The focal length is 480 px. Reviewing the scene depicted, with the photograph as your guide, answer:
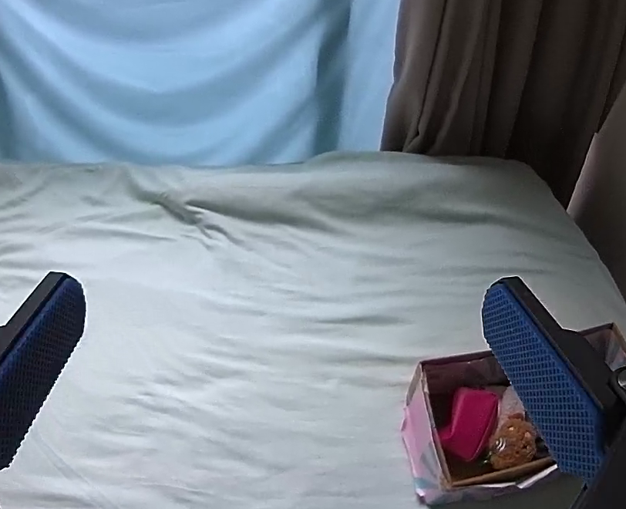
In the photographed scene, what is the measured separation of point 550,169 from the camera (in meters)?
1.127

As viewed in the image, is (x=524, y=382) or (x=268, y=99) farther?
(x=268, y=99)

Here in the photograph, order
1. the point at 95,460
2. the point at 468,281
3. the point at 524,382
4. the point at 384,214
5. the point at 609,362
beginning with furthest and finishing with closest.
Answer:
1. the point at 384,214
2. the point at 468,281
3. the point at 609,362
4. the point at 95,460
5. the point at 524,382

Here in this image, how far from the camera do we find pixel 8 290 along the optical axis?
70.1cm

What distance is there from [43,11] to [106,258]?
65.2cm

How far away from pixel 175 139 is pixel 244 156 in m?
0.190

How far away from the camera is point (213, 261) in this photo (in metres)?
0.808

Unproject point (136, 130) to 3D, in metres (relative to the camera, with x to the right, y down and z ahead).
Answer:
(-0.461, -0.311, 1.150)

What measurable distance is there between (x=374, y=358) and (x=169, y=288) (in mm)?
343

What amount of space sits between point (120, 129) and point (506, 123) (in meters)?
0.983

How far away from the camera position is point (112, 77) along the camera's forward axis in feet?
3.420

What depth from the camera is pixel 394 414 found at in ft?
2.070

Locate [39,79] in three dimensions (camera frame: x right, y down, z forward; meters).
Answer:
(-0.709, -0.421, 1.017)

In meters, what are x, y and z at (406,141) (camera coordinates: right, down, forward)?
(0.211, -0.247, 1.025)

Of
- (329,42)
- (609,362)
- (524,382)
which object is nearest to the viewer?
(524,382)

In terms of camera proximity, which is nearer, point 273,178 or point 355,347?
point 355,347

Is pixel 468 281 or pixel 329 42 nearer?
pixel 468 281

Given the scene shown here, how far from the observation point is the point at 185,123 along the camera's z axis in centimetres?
115.4

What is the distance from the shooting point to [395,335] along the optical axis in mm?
720

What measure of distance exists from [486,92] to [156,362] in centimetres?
86.7

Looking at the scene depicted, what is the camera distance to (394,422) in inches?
24.57

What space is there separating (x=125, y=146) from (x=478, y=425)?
1069 millimetres

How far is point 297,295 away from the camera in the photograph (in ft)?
2.528
